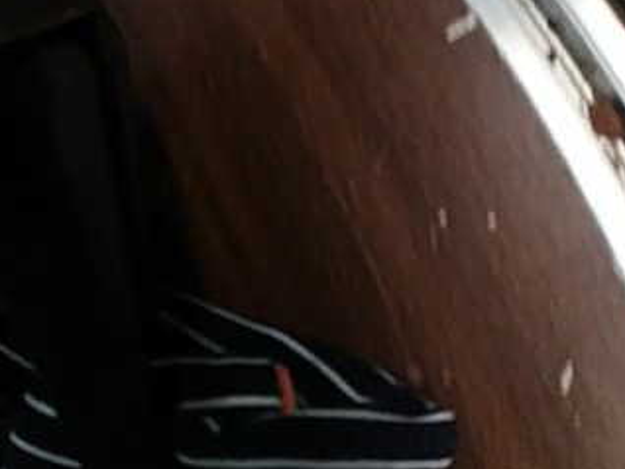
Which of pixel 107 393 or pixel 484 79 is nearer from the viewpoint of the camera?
pixel 107 393

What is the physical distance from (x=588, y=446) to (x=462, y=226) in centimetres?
3.8

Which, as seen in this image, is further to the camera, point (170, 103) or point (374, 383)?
point (170, 103)

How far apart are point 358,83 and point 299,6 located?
2.0 centimetres

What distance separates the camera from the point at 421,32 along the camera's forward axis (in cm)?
10.8

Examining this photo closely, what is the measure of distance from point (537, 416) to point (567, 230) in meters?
0.028

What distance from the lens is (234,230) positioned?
0.374ft

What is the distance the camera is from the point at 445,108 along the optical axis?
10.5 centimetres

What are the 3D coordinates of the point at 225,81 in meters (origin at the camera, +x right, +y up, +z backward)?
(-0.016, 0.028, -0.120)

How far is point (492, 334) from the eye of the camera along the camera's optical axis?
0.318ft

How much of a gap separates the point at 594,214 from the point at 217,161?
65 millimetres

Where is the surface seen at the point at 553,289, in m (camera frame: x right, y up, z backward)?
(0.036, -0.008, -0.095)

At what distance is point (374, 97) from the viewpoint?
4.30 inches

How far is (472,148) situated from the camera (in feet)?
0.336

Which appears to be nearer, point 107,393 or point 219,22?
point 107,393

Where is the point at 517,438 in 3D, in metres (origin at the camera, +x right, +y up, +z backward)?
(0.031, -0.030, -0.093)

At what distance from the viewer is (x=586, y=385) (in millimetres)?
91

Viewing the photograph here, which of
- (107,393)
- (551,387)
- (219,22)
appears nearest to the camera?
(107,393)

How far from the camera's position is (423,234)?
103 mm

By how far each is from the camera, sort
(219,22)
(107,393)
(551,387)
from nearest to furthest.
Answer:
(107,393) → (551,387) → (219,22)

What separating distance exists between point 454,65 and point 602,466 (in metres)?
0.066

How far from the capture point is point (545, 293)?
0.095 metres

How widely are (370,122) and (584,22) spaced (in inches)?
1.62
